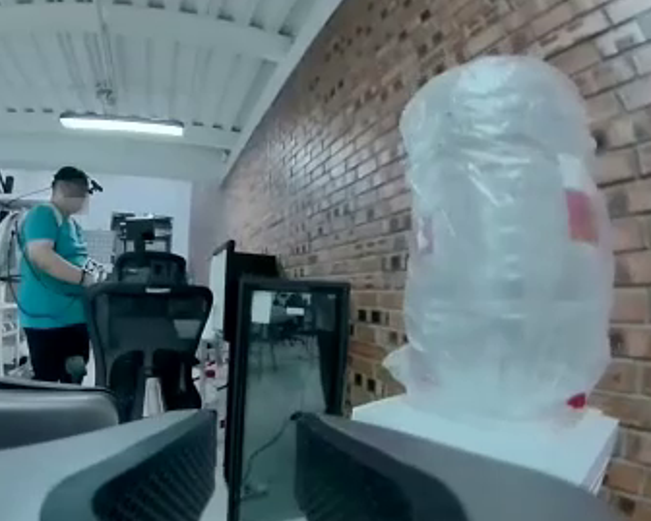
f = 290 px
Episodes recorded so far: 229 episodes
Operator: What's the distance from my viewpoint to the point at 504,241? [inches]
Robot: approximately 11.7 in
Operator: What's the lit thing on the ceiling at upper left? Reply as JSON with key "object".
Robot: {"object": "ceiling light"}
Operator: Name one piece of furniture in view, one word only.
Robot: Chair
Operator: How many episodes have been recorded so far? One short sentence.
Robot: 229 episodes have been recorded so far.
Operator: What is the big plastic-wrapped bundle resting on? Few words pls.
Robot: On a white surface
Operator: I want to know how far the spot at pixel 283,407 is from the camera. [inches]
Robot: approximately 35.9 in
